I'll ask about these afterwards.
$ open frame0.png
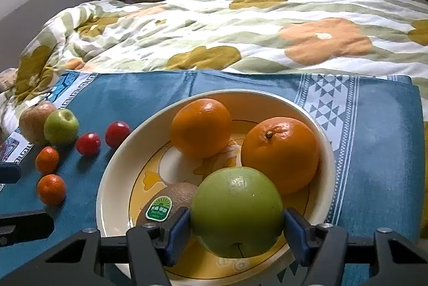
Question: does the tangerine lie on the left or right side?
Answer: Right.

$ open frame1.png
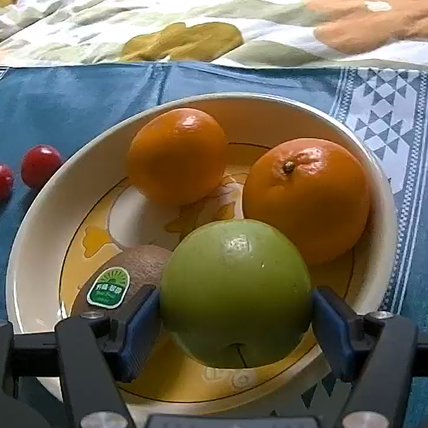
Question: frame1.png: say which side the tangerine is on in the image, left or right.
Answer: Right.

